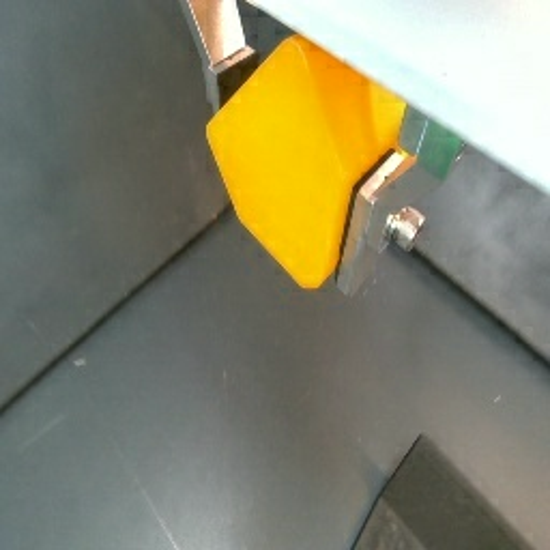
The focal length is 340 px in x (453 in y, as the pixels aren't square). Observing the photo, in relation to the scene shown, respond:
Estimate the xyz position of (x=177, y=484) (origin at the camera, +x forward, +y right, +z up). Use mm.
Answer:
(214, -58, -100)

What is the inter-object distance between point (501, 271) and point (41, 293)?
1.128 ft

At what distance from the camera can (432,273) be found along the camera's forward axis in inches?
11.56

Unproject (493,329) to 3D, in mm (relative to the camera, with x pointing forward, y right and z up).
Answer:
(272, 183, -32)

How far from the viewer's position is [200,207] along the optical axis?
0.294 m

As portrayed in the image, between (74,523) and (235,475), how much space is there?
0.099 meters

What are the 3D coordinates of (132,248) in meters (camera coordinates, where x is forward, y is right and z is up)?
(0.263, -0.107, 0.017)

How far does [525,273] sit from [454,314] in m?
0.055

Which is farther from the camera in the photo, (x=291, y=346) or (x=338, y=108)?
(x=291, y=346)

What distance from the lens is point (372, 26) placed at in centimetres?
7.2

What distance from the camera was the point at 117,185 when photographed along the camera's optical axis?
25.4 centimetres

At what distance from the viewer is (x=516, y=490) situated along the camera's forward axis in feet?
0.719

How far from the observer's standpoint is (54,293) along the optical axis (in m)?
0.236

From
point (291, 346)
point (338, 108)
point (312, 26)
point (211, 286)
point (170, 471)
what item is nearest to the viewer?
point (312, 26)

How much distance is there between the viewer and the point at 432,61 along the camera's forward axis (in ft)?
0.215

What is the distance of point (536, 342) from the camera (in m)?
0.254

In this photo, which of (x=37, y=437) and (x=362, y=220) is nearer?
(x=362, y=220)

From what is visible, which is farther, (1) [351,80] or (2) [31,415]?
(2) [31,415]

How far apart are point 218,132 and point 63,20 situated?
6.73 inches

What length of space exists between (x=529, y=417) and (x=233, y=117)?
261 millimetres

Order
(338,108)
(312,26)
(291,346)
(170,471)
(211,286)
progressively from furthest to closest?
1. (211,286)
2. (291,346)
3. (170,471)
4. (338,108)
5. (312,26)

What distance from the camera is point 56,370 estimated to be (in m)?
0.243

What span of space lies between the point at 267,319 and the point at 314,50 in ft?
0.602
